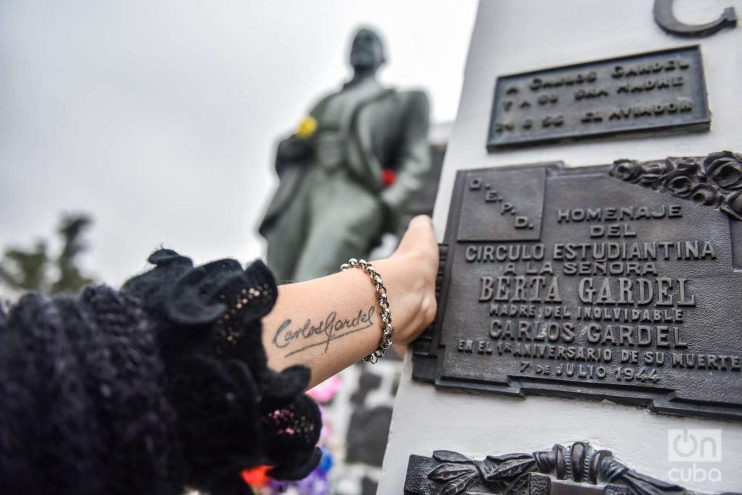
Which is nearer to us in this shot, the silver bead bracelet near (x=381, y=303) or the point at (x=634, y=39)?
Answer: The silver bead bracelet near (x=381, y=303)
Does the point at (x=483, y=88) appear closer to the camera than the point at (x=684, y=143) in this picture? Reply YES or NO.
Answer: NO
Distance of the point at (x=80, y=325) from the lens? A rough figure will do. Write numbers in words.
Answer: Forty-three centimetres
